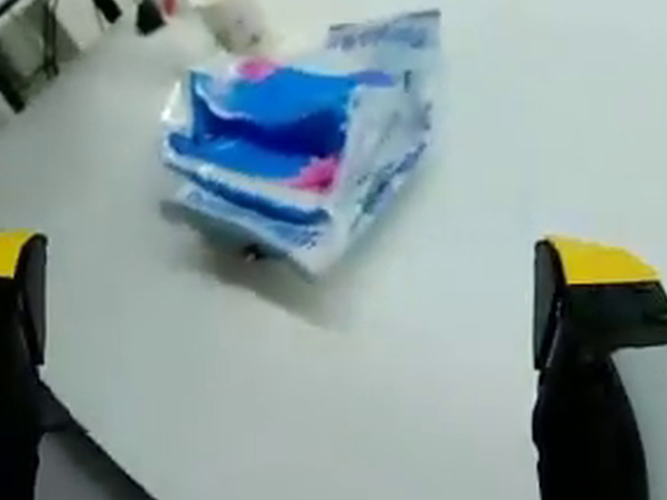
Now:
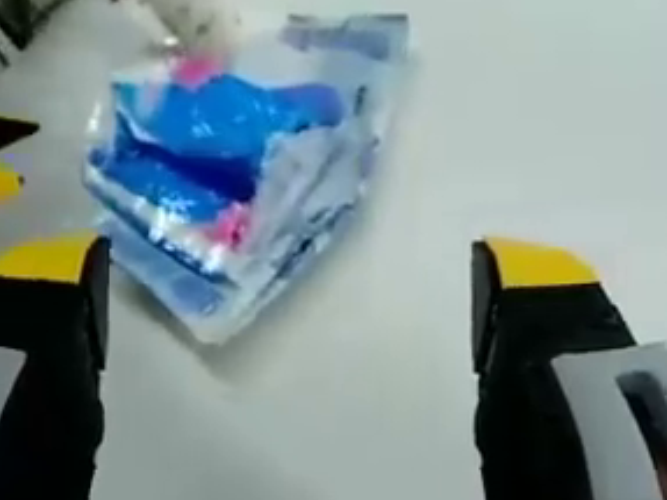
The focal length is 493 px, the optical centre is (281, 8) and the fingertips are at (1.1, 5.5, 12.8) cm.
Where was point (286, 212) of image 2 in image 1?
[365, 159]
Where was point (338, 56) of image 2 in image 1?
[383, 49]
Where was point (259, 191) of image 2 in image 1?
[346, 138]
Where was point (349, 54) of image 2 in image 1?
[393, 47]
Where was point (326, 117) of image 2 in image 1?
[386, 88]
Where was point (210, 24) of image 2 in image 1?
[260, 35]
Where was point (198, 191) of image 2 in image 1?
[277, 156]
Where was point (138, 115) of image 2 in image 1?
[217, 98]
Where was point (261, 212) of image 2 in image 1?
[347, 158]
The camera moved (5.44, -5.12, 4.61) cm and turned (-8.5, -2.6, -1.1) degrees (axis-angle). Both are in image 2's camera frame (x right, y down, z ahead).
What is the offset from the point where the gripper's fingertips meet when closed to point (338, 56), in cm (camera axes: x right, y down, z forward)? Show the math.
Same point in image 1: (383, 49)
Lens distortion: small
Corrected for the turn = (383, 49) rotated by (8.5, 2.6, 1.1) degrees = (406, -22)
Shift in y = -22 − 56 = -78 px
Pixels from centre = -22 − 8 = -30 px
Depth = (focal length × move down − pixels from centre × move ahead) ÷ shift = (493 × (-5.12) − (-30) × 4.61) ÷ (-78) = (-2524.16 − (-138.3)) ÷ (-78) = -2385.86 ÷ (-78) = 30.6 cm
Right of the camera = (x − centre x) × depth ÷ focal length = (338 − 281) × 30.6 ÷ 493 = 3.5 cm
Down from the camera = (y − centre y) × depth ÷ focal length = (56 − 8) × 30.6 ÷ 493 = 3.0 cm
From the fingertips = (right, down, depth) − fingertips = (3.5, 3.0, 30.6) − (1.1, 5.5, 12.8) = (2.4, -2.5, 17.8) cm
Is that point where the fingertips would close? no
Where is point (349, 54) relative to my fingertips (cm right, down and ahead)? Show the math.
Same point in image 1: (393, 47)
Lens distortion: small
Corrected for the turn = (393, 47) rotated by (8.5, 2.6, 1.1) degrees = (417, -24)
Shift in y = -24 − 54 = -78 px
Pixels from centre = -24 − 8 = -32 px
Depth = (focal length × move down − pixels from centre × move ahead) ÷ shift = (493 × (-5.12) − (-32) × 4.61) ÷ (-78) = (-2524.16 − (-147.52)) ÷ (-78) = -2376.64 ÷ (-78) = 30.5 cm
Right of the camera = (x − centre x) × depth ÷ focal length = (349 − 281) × 30.5 ÷ 493 = 4.2 cm
Down from the camera = (y − centre y) × depth ÷ focal length = (54 − 8) × 30.5 ÷ 493 = 2.8 cm
From the fingertips = (right, down, depth) − fingertips = (4.2, 2.8, 30.5) − (1.1, 5.5, 12.8) = (3.1, -2.7, 17.7) cm
Is that point where the fingertips would close? no
